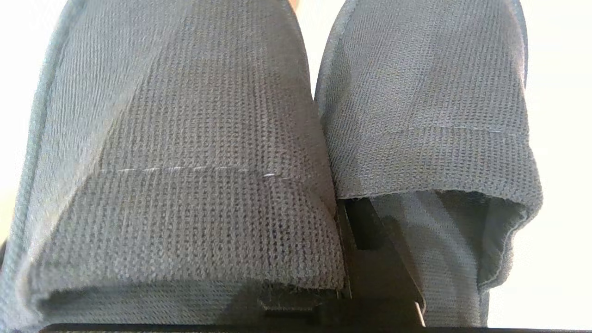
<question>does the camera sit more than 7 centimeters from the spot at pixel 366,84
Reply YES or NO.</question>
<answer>YES.</answer>
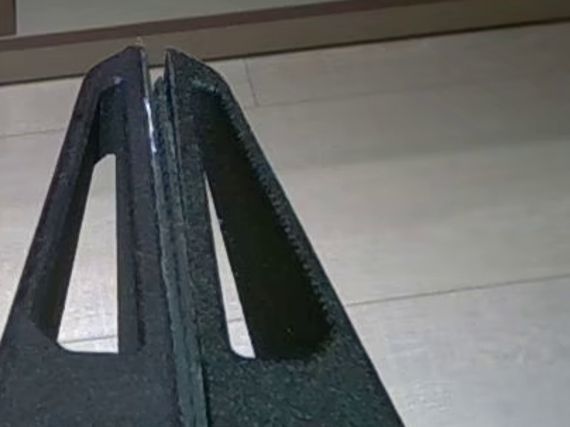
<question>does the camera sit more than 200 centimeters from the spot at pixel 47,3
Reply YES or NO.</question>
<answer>NO.</answer>
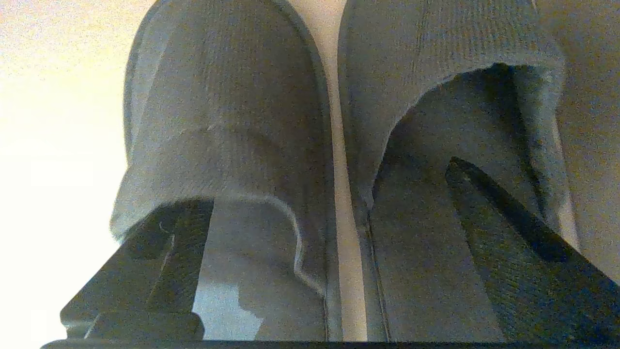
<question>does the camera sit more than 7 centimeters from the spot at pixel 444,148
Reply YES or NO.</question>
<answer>YES.</answer>
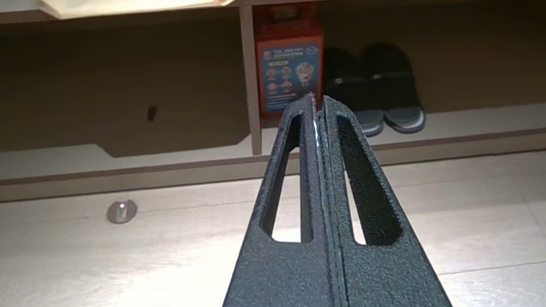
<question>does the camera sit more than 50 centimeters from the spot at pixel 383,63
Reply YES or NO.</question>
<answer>YES.</answer>
